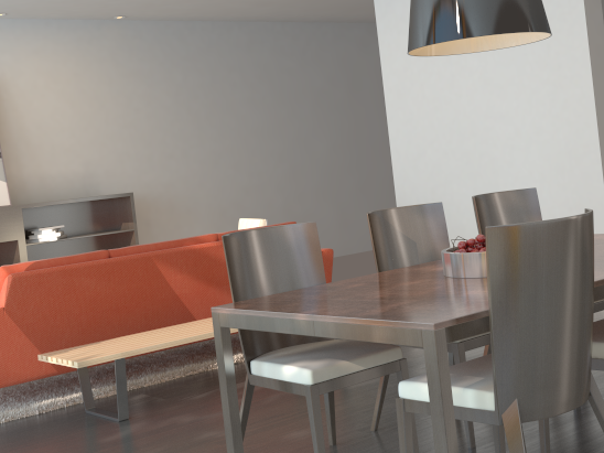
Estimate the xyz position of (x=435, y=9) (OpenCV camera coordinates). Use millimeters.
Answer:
(503, -815, 3626)

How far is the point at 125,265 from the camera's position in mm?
5770

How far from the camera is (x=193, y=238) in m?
6.16

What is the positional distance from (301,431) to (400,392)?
1.45 m

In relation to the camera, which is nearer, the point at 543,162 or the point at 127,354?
the point at 127,354

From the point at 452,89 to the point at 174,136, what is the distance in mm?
4336

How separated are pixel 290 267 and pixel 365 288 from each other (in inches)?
18.3

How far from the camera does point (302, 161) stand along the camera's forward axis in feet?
41.8

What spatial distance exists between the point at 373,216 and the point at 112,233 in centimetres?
632

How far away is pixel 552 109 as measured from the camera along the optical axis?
7.49 metres

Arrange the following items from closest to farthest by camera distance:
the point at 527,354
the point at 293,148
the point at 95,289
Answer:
the point at 527,354 → the point at 95,289 → the point at 293,148

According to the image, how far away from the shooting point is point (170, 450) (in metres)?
4.47

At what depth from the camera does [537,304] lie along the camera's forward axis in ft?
9.21

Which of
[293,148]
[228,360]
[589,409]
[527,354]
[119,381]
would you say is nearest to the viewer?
[527,354]

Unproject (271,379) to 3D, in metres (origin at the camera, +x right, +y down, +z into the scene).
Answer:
(-0.11, 0.57, 3.70)

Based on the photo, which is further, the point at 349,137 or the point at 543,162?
the point at 349,137

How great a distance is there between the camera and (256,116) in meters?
12.3

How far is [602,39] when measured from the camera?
7264 millimetres

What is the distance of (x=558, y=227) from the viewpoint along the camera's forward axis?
2.79 metres

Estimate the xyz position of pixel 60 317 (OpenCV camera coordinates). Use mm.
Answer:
(-1363, 513, 5567)

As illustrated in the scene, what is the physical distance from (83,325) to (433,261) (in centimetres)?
227

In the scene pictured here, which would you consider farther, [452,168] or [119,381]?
[452,168]

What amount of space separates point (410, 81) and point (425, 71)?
21 cm
